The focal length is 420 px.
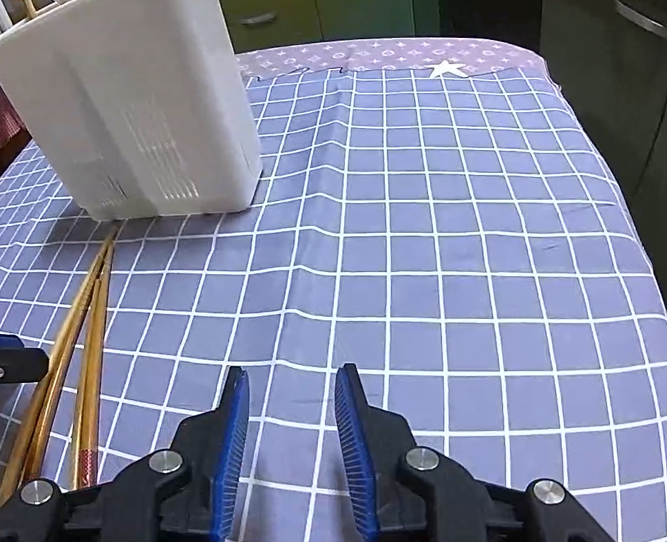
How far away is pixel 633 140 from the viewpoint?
2.019ft

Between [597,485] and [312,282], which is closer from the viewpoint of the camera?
[597,485]

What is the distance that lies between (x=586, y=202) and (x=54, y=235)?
381 millimetres

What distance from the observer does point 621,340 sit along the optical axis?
0.173 metres

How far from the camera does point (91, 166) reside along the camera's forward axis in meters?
0.234

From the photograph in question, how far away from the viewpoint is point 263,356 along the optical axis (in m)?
0.196

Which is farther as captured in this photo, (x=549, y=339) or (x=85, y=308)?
(x=85, y=308)

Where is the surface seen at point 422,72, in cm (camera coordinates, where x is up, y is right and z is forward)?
(18.1, 8.5, 35.5)

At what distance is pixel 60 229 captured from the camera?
0.934ft

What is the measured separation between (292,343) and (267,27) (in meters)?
1.667

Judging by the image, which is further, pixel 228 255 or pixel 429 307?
pixel 228 255

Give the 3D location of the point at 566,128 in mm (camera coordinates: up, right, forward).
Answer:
(110, 183, 281)

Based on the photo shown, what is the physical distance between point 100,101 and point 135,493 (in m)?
0.207

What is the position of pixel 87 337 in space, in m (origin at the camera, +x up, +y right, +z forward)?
(-0.038, -0.139, 0.210)

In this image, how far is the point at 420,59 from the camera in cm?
37.4

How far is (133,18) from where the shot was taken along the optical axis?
15.4 centimetres

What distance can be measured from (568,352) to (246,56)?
0.437 meters

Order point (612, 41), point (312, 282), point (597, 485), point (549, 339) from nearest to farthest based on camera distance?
point (597, 485), point (549, 339), point (312, 282), point (612, 41)

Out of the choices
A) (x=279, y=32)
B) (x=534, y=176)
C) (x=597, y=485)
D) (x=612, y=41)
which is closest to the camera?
(x=597, y=485)

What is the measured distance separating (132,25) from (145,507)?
0.637 ft

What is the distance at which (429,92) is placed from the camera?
12.96 inches

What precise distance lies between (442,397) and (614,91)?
2.537 ft

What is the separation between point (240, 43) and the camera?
5.006 feet
